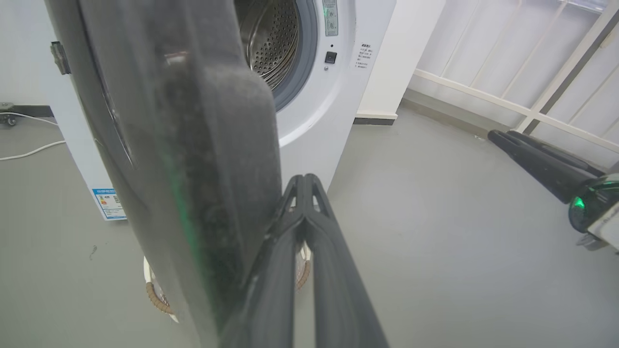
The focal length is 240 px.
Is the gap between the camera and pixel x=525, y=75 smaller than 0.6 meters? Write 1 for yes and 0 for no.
0

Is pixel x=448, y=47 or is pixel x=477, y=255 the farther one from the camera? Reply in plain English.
Of pixel x=448, y=47 and pixel x=477, y=255, the more distant from the viewpoint is pixel x=448, y=47.

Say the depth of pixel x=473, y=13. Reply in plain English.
Seen from the camera, pixel x=473, y=13 lies at a depth of 1.39 meters.

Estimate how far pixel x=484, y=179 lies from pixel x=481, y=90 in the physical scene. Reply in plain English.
distance from pixel x=481, y=90 to pixel x=484, y=179 is roughly 0.82 meters

